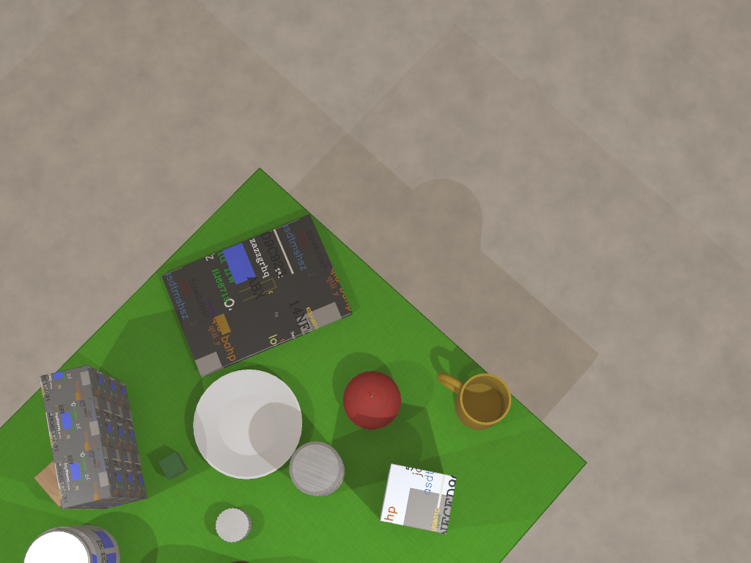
The box seen at (92, 439) is how far from the camera (feet)? Use a full sentence.
The box seen at (92, 439) is at a depth of 4.0 feet.

How far from the camera would you say the spot at pixel (258, 409) is (feet)? Use a full sentence.
The scene depth at the spot at pixel (258, 409) is 4.7 feet.

What's the depth of the block seen at (172, 465) in this frame (feet)? Use a full sentence.
From the lens, the block seen at (172, 465) is about 4.5 feet away.

